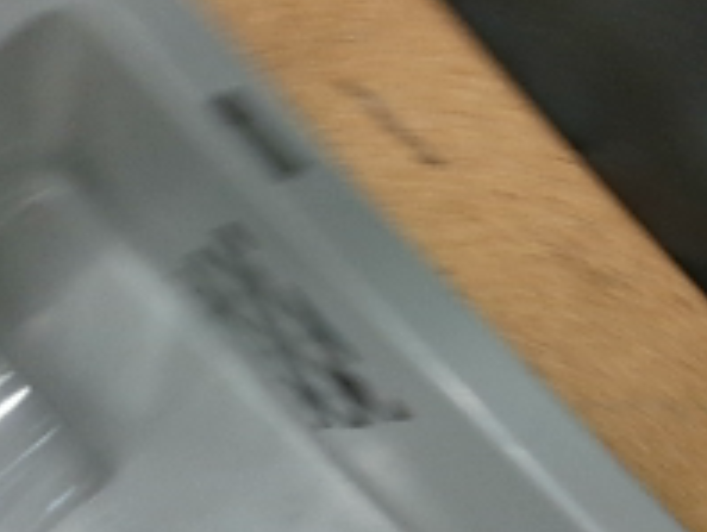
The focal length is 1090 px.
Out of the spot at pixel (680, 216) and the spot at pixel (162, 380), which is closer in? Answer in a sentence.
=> The spot at pixel (162, 380) is nearer the lens.
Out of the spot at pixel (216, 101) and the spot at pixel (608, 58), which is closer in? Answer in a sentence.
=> The spot at pixel (216, 101) is nearer the lens.
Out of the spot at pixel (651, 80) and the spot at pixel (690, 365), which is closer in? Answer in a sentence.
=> The spot at pixel (651, 80) is nearer the lens.
